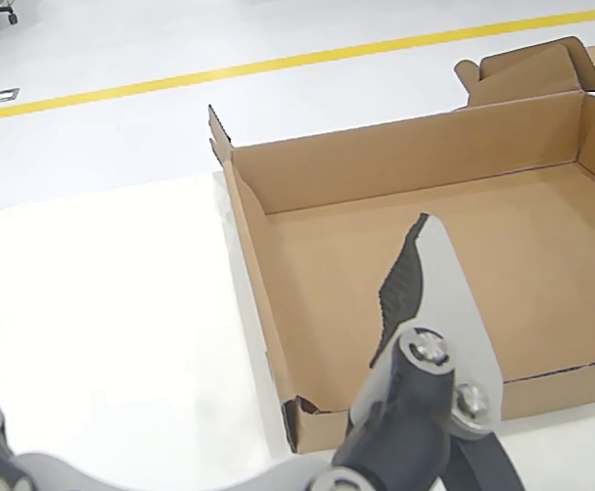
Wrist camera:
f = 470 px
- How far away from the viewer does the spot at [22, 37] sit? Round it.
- 2.4m
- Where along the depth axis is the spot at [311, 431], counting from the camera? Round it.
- 0.3m
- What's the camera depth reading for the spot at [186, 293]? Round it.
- 0.4m
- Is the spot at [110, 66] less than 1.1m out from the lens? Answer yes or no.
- no
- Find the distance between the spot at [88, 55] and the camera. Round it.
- 2.2m
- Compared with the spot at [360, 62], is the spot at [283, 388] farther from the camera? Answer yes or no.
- no
